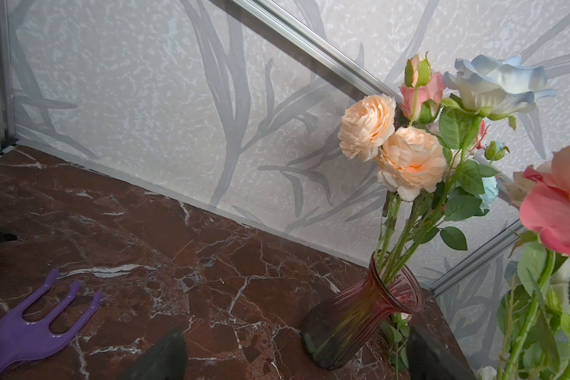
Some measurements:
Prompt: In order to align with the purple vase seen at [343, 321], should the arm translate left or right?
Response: right

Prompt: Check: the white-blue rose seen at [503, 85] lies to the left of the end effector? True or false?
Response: False.

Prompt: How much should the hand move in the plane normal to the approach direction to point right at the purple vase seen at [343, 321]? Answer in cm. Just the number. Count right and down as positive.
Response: (8.1, 27.8)

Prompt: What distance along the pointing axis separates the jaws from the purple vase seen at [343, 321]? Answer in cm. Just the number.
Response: 22.9

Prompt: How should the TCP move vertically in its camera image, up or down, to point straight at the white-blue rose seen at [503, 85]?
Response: up

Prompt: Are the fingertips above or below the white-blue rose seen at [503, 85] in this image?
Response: Below.

